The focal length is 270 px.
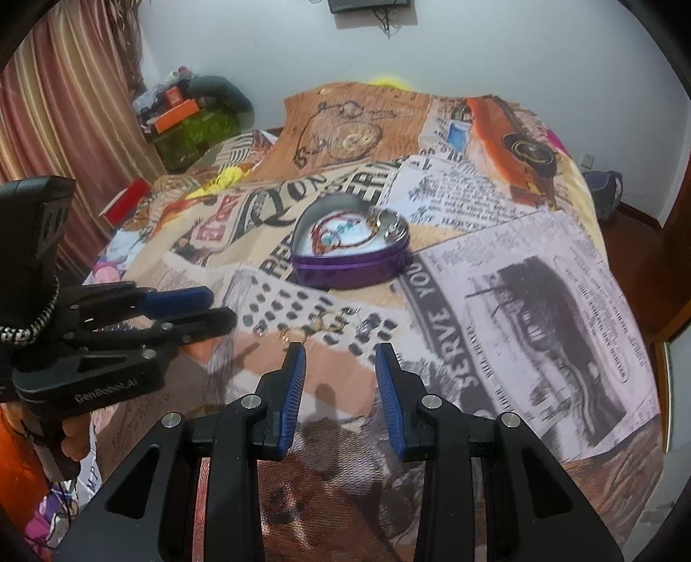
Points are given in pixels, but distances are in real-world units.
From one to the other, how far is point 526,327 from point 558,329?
30 mm

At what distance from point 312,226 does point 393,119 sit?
46.5 centimetres

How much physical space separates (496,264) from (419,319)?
0.307ft

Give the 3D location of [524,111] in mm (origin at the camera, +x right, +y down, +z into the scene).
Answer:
(521, -481, 478)

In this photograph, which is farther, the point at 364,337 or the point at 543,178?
the point at 543,178

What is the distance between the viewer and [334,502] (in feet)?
0.302

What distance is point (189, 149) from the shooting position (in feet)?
4.225

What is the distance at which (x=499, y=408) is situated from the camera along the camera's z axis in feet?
0.409

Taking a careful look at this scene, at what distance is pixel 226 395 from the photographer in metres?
0.152

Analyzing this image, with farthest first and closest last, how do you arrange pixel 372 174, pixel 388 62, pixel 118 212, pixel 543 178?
pixel 388 62, pixel 118 212, pixel 543 178, pixel 372 174

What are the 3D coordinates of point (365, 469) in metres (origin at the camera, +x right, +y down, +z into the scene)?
(0.014, 0.088, 0.106)

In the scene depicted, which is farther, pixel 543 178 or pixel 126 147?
pixel 126 147

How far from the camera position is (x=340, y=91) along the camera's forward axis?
57.7 centimetres

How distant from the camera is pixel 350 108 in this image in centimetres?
56.1

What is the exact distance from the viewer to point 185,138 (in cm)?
122.9

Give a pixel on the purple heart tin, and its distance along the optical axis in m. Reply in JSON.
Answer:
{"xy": [350, 264], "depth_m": 0.202}

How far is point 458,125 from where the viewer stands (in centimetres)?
53.1

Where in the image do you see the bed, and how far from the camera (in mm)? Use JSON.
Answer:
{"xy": [540, 303], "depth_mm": 165}

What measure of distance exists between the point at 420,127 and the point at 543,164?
0.299 metres
